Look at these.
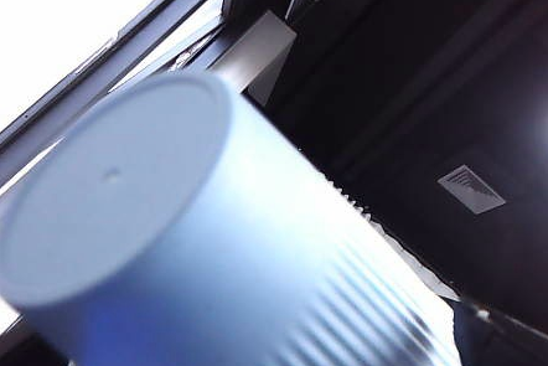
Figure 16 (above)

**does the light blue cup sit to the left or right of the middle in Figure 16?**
left

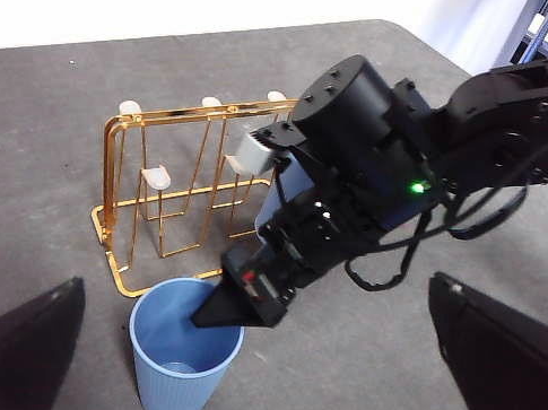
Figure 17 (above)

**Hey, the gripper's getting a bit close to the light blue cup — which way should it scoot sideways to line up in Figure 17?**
left

